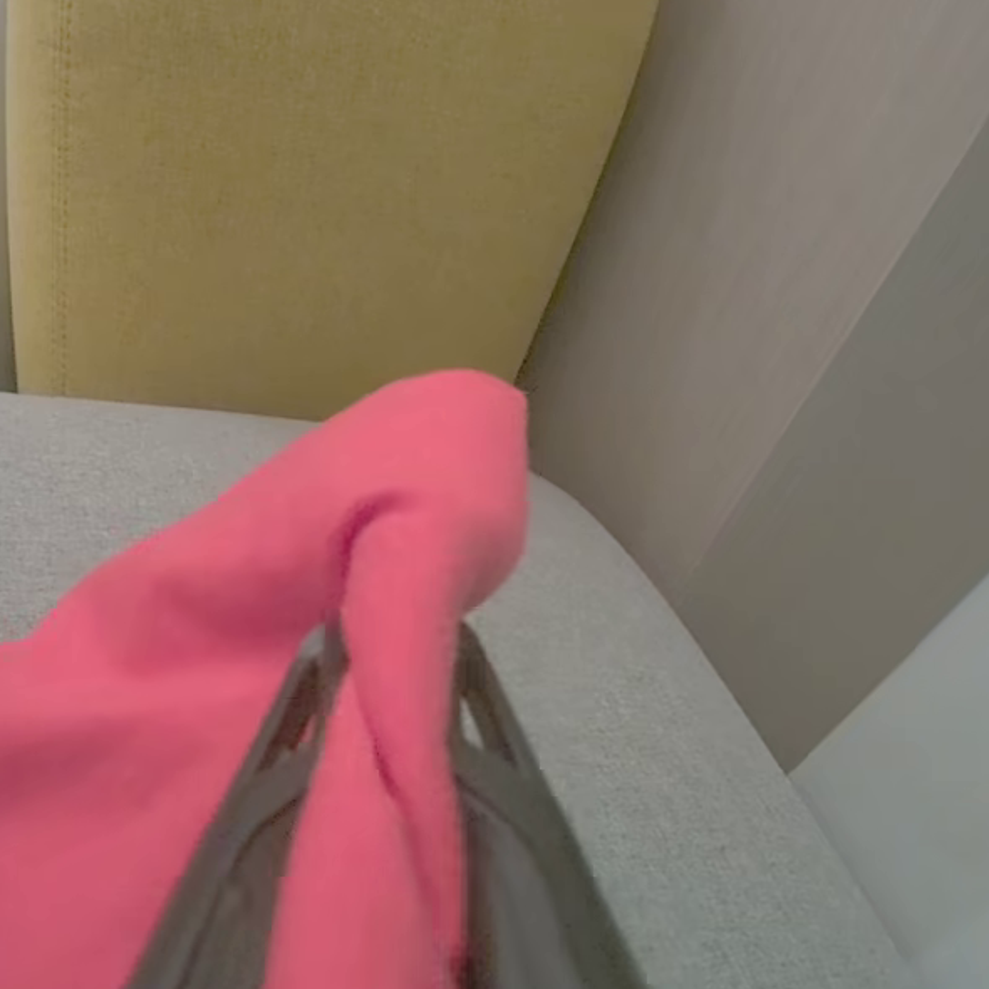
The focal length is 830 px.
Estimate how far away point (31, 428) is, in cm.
33.5
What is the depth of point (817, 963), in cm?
24.6
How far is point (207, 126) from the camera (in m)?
0.378
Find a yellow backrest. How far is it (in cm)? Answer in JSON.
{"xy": [314, 131], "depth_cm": 38.9}
